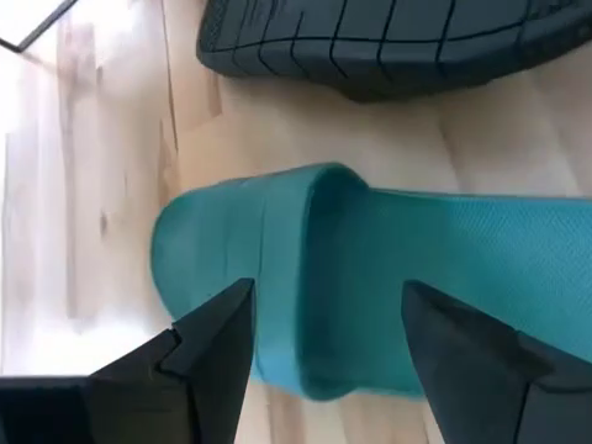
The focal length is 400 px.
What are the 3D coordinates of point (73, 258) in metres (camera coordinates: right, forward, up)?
(-0.195, 0.346, -0.032)

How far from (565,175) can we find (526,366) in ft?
0.516

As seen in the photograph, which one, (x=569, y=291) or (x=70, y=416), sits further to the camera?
(x=569, y=291)

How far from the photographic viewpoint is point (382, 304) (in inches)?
8.01

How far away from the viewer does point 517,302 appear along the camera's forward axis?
17.7cm

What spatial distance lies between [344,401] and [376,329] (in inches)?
1.99

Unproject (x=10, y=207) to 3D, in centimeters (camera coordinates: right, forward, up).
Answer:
(-29.2, 40.2, 1.5)

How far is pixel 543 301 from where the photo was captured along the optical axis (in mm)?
172

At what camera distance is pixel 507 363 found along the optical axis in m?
0.062

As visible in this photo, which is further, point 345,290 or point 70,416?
point 345,290

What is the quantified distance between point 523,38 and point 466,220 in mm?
81

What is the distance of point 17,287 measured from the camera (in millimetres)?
370

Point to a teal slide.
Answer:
[463,291]

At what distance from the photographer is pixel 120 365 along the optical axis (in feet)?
0.198

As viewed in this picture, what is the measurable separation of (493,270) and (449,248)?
22 millimetres

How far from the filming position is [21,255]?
1.236 ft

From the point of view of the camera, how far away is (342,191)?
219 millimetres

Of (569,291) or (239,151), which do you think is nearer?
(569,291)
